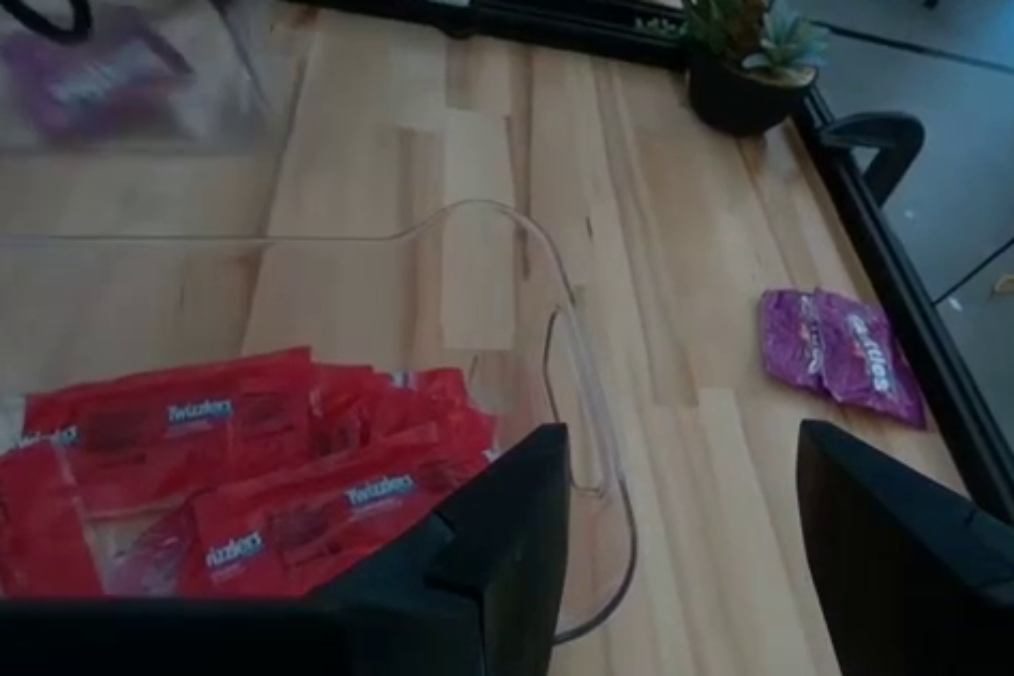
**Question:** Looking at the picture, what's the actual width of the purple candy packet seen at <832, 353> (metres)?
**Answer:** 0.099

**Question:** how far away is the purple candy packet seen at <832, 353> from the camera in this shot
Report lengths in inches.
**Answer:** 16.4

